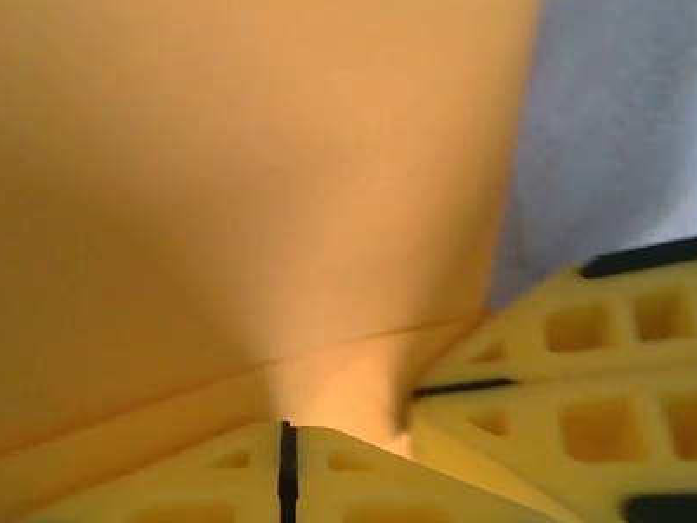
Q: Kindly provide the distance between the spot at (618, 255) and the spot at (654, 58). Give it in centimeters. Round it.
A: 5 centimeters.
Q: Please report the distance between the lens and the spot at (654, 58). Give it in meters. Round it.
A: 0.15 meters.
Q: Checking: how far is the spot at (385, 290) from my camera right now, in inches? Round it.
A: 4 inches.
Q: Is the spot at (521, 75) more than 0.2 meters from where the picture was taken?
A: Nope.
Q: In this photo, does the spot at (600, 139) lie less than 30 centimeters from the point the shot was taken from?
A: Yep.
